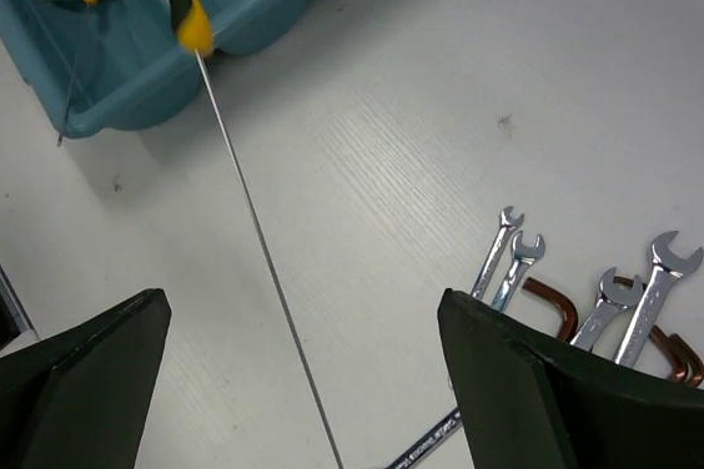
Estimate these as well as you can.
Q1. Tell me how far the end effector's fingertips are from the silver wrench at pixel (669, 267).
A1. 34 cm

